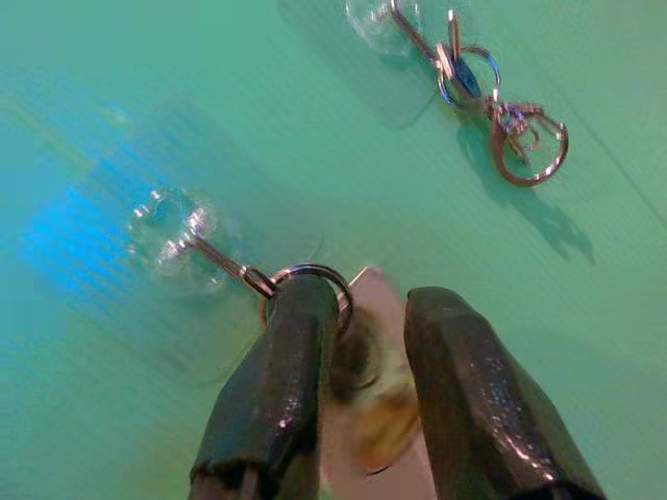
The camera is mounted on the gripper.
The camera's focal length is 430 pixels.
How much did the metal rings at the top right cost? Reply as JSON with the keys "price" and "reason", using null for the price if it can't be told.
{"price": null, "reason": "The photo can't show what they cost."}
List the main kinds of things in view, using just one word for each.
hooks, rings, gripper
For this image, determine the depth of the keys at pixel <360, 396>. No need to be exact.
Somewhere near 12 centimeters.
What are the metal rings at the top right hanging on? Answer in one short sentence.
They are hanging on a clear hook with a metal arm.
